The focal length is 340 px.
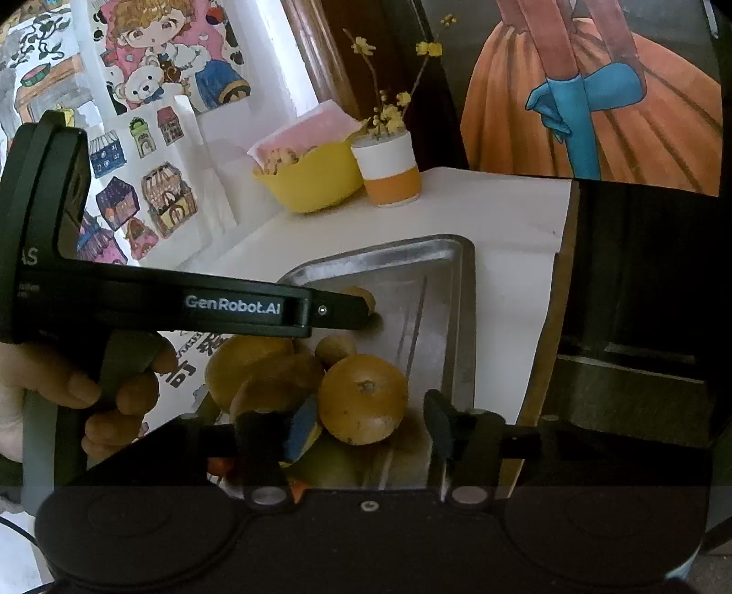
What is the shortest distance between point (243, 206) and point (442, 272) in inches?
16.12

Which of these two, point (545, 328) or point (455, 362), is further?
point (545, 328)

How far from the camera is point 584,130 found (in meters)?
0.498

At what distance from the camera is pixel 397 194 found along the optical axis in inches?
17.34

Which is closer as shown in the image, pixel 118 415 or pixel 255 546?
pixel 255 546

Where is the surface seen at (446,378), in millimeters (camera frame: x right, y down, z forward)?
(43, 36, 189)

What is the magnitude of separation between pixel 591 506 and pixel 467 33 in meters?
0.756

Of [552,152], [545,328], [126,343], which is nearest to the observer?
[126,343]

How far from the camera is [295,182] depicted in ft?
1.498

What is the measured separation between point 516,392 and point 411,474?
7.6cm

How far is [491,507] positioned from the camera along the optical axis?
0.052 metres

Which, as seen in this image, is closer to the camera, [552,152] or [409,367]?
[409,367]

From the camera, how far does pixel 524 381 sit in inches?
7.15

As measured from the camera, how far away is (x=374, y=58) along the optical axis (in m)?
0.537

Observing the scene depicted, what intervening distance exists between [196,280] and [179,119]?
48.5 centimetres

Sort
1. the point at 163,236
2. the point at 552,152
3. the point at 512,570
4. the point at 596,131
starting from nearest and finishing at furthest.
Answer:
1. the point at 512,570
2. the point at 163,236
3. the point at 596,131
4. the point at 552,152

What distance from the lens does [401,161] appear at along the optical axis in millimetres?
415

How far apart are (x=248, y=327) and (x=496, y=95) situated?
699 mm

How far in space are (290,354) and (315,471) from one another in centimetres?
7.4

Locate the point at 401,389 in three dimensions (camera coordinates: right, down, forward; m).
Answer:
(0.014, 0.033, 0.149)

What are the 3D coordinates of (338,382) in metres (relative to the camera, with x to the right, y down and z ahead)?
(-0.013, 0.029, 0.144)

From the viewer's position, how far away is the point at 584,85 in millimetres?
436

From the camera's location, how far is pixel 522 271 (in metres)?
0.252
